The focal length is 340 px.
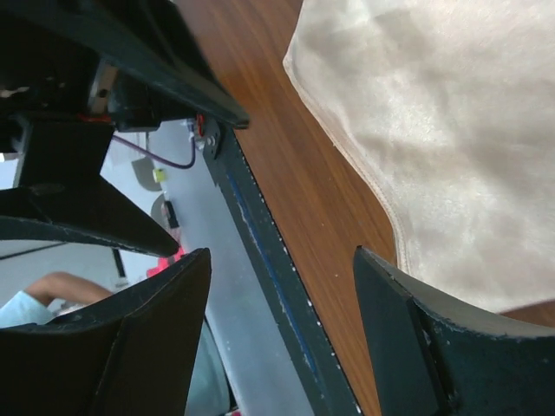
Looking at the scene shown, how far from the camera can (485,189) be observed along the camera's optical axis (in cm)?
17.3

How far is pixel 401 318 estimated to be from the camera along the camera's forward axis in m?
0.090

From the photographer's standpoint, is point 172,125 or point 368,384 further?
point 172,125

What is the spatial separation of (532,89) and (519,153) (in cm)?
2.8

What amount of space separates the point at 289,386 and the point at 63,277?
2.808ft

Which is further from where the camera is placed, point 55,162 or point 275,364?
point 275,364

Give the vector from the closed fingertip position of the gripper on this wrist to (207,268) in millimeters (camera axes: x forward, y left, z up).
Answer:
(-5, 31, -5)

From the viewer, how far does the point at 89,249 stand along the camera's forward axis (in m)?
2.458

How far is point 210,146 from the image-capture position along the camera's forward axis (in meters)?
0.529

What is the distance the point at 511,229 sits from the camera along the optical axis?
167 millimetres

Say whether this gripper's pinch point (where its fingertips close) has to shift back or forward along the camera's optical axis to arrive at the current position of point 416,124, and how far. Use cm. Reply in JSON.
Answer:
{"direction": "forward", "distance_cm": 5.0}

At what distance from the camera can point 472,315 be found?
0.076 meters

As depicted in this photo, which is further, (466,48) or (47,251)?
(47,251)

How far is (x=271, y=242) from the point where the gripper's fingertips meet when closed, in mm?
277

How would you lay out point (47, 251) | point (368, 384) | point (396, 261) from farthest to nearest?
point (47, 251) > point (368, 384) > point (396, 261)

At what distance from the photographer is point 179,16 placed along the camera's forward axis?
6.65 inches

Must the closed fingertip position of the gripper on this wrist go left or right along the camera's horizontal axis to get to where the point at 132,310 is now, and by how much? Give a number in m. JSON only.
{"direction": "left", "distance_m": 0.034}

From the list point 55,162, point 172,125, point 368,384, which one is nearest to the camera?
point 55,162

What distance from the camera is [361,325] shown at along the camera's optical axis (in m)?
0.304

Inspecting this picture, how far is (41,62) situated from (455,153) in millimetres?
215

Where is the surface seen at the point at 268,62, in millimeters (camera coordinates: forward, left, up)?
(333, 16, 147)

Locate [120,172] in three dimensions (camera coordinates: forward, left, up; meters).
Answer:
(2.498, 1.203, 0.305)

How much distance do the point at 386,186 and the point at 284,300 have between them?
9.67 inches

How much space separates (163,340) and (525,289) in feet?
0.560

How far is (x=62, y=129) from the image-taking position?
18.4cm

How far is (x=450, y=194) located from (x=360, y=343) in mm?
178

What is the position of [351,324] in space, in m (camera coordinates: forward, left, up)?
(0.317, -0.063, -0.103)
